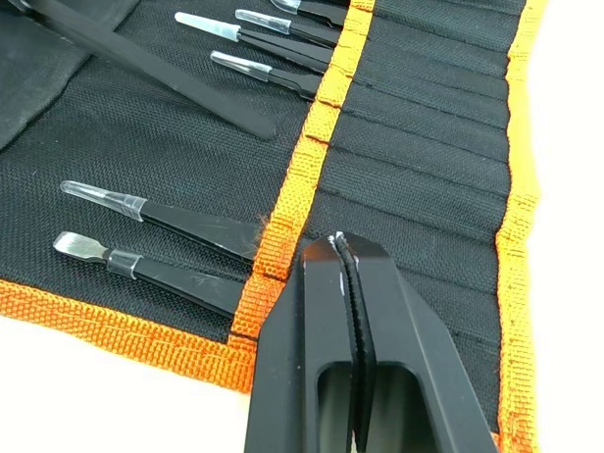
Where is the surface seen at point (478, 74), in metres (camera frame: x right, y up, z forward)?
(0.067, 0.058, 0.146)

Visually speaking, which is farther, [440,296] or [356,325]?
[440,296]

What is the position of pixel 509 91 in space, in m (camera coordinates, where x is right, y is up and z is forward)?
(0.078, 0.051, 0.143)

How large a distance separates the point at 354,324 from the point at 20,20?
145mm

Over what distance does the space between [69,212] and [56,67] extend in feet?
0.179

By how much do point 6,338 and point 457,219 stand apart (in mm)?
124

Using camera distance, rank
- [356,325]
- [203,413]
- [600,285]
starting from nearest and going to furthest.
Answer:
[356,325]
[203,413]
[600,285]

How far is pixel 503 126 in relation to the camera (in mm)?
135

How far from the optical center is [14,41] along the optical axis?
0.122 metres

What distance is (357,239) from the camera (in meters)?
0.093

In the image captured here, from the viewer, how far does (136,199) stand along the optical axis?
108mm

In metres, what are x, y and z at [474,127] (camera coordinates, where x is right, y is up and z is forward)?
(0.060, 0.035, 0.134)

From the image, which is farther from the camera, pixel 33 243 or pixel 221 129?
pixel 221 129

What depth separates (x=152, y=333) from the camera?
0.093 m

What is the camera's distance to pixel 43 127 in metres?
0.117

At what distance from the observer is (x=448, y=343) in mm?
63

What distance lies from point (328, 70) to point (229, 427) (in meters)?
0.118

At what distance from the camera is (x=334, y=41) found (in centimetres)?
14.7

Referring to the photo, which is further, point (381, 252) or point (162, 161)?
point (162, 161)

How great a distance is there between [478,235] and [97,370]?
10.8 centimetres

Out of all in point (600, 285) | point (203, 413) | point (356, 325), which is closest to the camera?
point (356, 325)

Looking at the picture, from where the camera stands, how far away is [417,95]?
138mm
